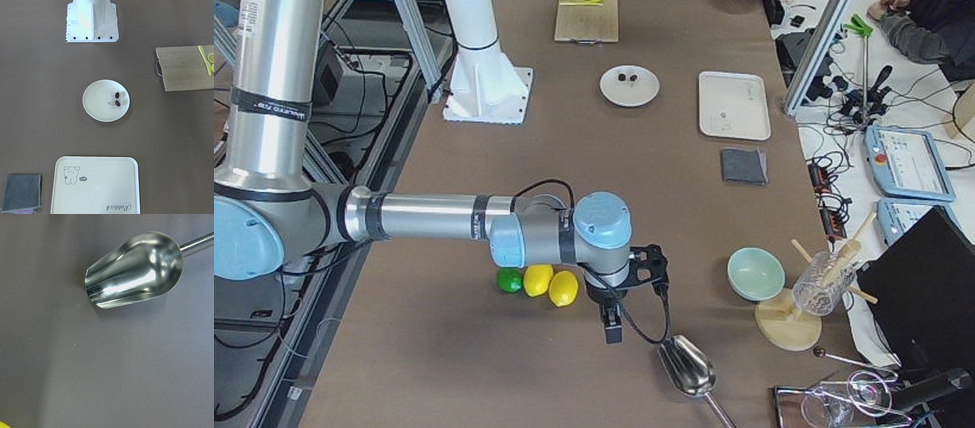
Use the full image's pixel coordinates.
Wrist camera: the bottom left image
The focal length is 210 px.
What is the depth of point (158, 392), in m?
0.34
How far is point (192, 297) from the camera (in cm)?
34.9
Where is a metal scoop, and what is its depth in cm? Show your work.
Location: (135, 269)
Endpoints: (151, 232), (166, 292)
Span in the image = √((166 − 151)² + (292 − 232)²) = 62 px
Physical span ≈ 9.1 cm
Depth = focal length × physical span ÷ span in the image = 210 × 9.1 ÷ 62 = 30.8 cm
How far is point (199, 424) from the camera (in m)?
0.34
